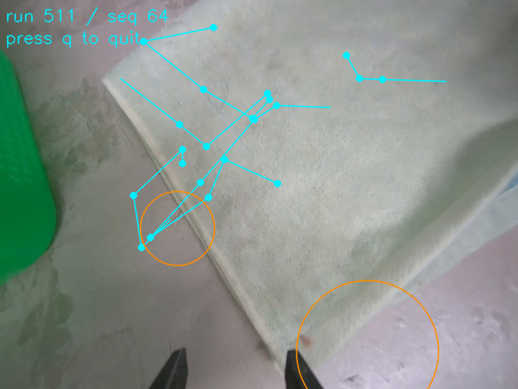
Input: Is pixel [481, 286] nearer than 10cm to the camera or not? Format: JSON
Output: {"value": false}
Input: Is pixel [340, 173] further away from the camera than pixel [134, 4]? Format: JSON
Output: {"value": false}
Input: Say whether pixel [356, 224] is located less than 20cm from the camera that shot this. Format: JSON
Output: {"value": true}
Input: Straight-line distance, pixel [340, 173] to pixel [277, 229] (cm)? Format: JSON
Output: {"value_cm": 5.4}
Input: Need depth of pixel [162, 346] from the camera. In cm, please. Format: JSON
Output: {"value_cm": 15.3}
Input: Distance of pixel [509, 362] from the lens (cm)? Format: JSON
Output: {"value_cm": 14.1}
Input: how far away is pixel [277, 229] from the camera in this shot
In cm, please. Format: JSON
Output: {"value_cm": 16.3}
